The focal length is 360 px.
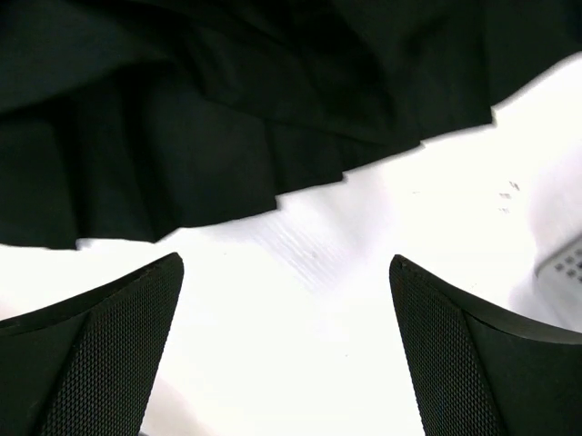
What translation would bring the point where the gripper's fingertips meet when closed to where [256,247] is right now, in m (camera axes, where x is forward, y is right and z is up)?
(0.137, -0.028, -0.007)

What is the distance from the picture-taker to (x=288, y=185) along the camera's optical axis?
0.266 m

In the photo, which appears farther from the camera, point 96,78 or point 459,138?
point 459,138

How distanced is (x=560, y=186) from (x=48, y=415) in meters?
0.373

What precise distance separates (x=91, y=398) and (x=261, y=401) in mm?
302

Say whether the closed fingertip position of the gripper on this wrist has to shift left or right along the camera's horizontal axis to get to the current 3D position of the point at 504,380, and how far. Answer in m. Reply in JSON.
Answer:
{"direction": "right", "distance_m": 0.043}

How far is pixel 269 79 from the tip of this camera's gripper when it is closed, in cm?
13.1

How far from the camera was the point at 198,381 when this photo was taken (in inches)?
13.01

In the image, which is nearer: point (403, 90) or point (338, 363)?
point (403, 90)

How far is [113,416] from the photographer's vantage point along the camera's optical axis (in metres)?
0.094

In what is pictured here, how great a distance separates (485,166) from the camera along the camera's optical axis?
0.952 ft

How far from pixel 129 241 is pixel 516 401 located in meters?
0.265

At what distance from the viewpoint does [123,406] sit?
0.099 m

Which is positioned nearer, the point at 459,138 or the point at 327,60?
the point at 327,60

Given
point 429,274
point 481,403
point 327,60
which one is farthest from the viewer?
point 327,60

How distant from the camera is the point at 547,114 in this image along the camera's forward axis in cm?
28.1

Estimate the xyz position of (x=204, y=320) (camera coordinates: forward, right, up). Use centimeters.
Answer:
(30.5, -8.1, -9.0)

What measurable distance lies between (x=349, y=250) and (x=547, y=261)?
7.74 inches

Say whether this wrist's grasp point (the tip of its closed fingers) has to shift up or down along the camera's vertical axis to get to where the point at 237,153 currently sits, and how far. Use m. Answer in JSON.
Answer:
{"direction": "up", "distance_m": 0.061}

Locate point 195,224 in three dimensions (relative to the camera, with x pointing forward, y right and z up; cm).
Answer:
(26.6, -7.8, -0.7)

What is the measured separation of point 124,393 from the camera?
10.0cm

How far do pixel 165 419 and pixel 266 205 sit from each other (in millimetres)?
246

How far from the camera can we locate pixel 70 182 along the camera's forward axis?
0.223m

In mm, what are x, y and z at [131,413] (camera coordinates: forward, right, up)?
(104, -49, -58)

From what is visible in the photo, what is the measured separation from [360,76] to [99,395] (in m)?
0.223

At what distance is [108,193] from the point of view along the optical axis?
245 mm

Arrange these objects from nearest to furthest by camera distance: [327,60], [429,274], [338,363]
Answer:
[429,274]
[327,60]
[338,363]
